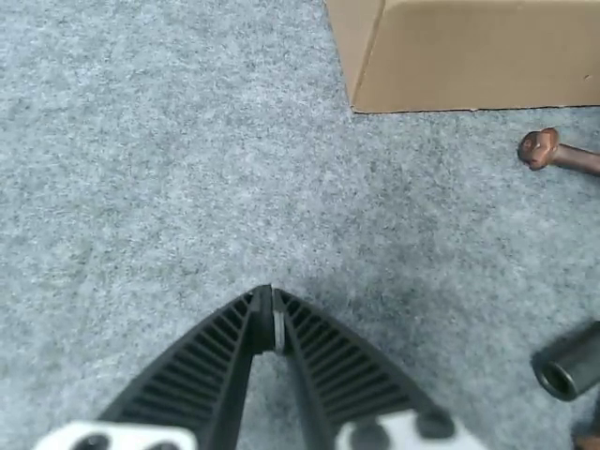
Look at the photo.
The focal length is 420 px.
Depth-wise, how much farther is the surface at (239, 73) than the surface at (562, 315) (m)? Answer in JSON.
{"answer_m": 0.039}
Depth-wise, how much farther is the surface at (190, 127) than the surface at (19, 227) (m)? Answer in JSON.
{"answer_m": 0.029}
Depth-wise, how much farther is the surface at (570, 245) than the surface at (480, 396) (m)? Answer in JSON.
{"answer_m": 0.032}
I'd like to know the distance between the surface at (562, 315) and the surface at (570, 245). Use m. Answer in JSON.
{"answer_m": 0.036}
